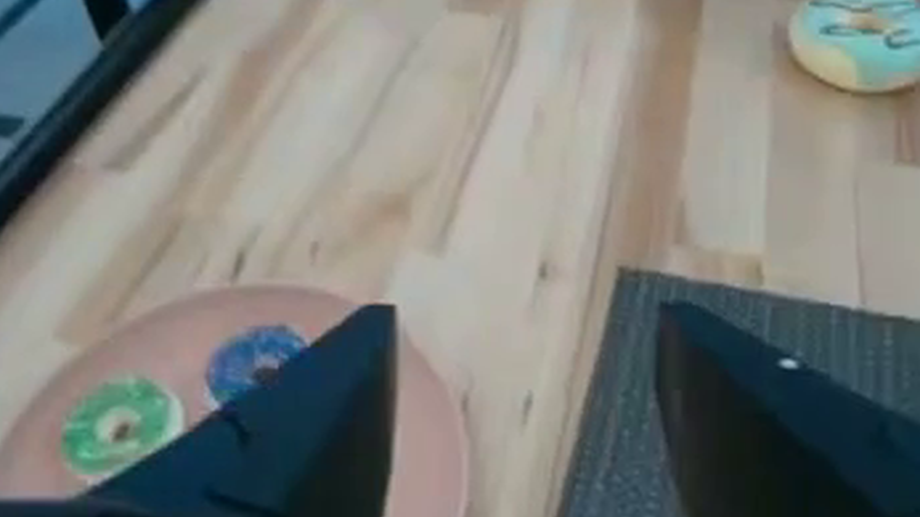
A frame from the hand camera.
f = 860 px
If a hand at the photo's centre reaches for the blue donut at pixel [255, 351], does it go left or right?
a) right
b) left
b
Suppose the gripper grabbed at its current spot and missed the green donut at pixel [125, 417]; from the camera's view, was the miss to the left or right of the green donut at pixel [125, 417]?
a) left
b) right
b
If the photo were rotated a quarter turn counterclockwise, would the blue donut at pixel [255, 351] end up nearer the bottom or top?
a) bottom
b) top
a
